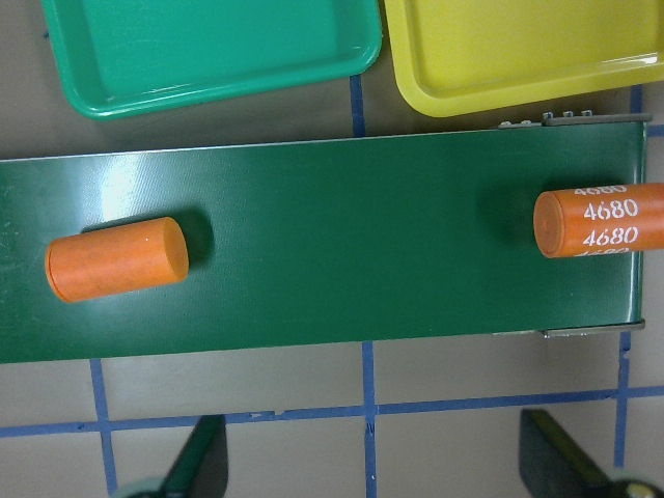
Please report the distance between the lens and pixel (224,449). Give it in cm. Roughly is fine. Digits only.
14

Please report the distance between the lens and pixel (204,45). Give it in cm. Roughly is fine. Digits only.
39

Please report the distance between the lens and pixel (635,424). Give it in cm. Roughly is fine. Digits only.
46

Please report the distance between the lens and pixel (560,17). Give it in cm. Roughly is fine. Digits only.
39

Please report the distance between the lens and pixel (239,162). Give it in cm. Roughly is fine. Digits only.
34

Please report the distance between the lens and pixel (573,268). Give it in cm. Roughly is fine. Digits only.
36

